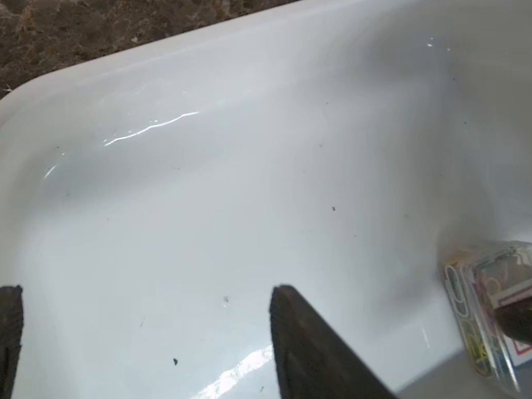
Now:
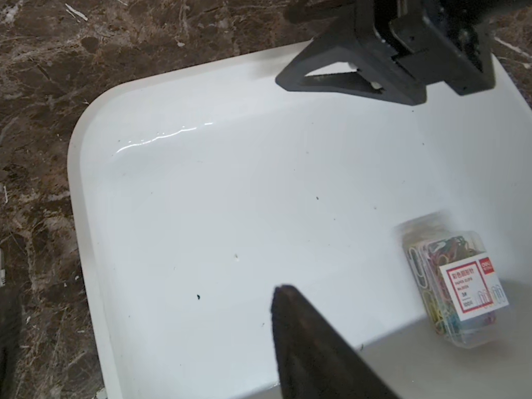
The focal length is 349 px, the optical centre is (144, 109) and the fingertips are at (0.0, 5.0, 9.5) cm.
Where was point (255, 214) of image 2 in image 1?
[251, 239]
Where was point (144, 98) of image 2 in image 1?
[90, 89]
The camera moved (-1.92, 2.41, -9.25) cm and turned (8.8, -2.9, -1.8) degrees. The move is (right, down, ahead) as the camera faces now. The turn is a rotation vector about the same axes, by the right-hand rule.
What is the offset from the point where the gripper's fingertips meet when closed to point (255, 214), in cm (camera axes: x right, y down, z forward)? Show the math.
In image 1: (251, 239)
Lens distortion: small
Without the rotation = (251, 239) rotated by (-8.8, 2.9, 1.8) degrees = (274, 311)
Disparity in y = 311 - 214 = 97 px
Pixels from centre = 311 - 109 = 202 px
Depth = (focal length * move down - pixels from centre * move ahead) / disparity = (349 * 2.41 - 202 * (-9.25)) / 97 = (841.09 - (-1868.5)) / 97 = 2709.59 / 97 = 27.9 cm
Right of the camera: about 8.9 cm
Down from the camera: about 7.9 cm
Offset = (right, down, depth) - fingertips = (8.9, 7.9, 27.9) - (0.0, 5.0, 9.5) = (8.9, 2.9, 18.4) cm
Between the fingers? no
